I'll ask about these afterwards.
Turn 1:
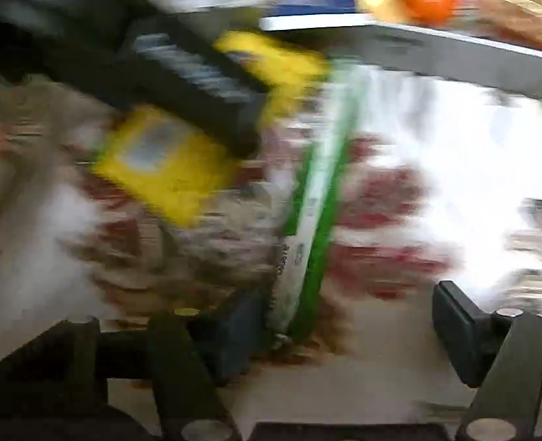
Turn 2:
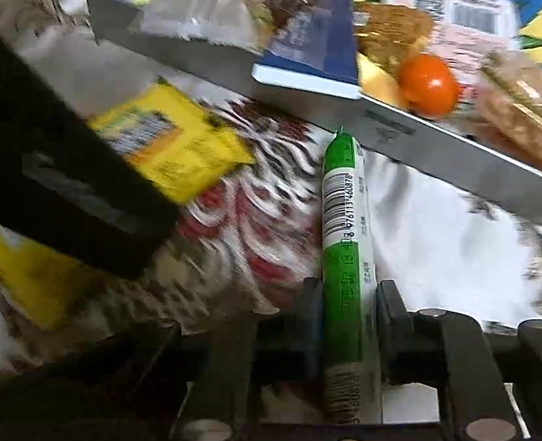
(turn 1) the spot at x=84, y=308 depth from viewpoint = 6.7 in
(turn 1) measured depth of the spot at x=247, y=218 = 7.7 in
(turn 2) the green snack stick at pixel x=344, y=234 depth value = 6.0 in
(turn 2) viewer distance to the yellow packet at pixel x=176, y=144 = 7.3 in
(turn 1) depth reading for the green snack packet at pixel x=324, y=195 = 7.2 in
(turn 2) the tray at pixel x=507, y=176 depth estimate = 8.0 in
